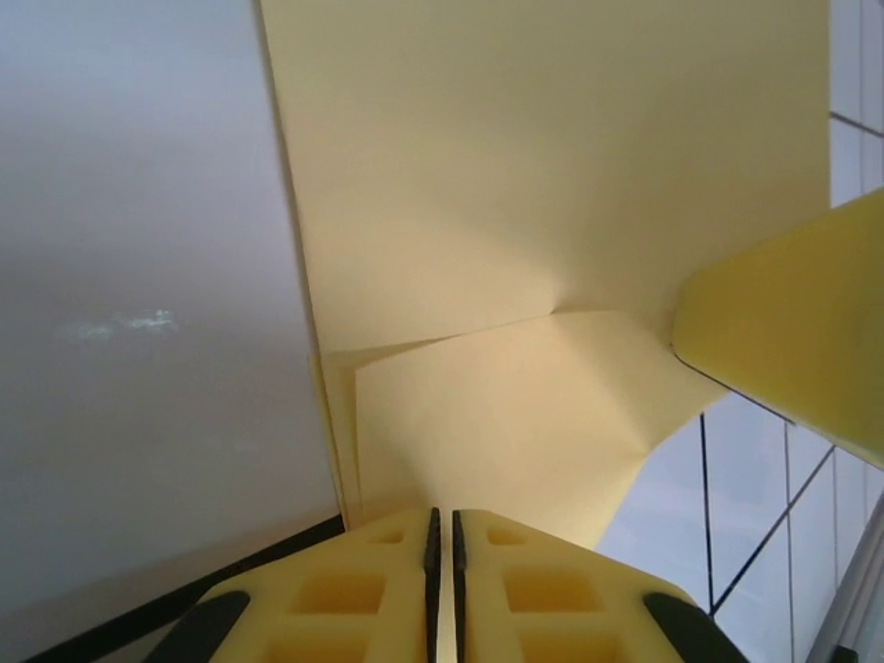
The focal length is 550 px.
**Question:** What left-right shift would put the TCP in line with the paper at (532, 420) in millimetres?
**Answer:** 18 mm right.

**Question:** In the wrist cam view, is the paper at (532, 420) up or down from where the gripper points, and by how much in millimetres?
**Answer:** 5 mm up.

**Question:** Along the gripper's forward direction, how far do the fingertips have left to the paper at (532, 420) in millimetres?
**Answer:** 26 mm.

